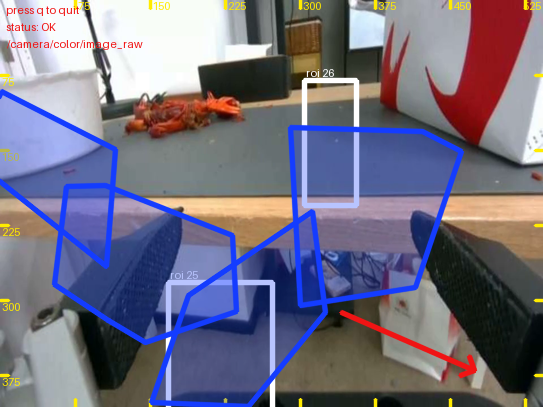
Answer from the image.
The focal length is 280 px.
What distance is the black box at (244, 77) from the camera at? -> 0.698 metres
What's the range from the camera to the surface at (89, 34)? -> 0.923 metres
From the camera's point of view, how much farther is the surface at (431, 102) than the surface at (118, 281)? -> 0.246 metres
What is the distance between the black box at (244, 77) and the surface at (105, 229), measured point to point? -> 0.523 metres
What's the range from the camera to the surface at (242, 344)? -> 1.139 metres
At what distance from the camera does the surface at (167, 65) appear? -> 0.881 metres
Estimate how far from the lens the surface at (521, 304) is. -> 0.067 metres
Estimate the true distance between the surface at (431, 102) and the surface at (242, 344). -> 1.021 metres
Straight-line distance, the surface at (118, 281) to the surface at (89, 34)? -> 1.120 metres
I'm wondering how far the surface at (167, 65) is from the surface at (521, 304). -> 0.973 metres
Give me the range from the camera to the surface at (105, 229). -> 0.252 metres
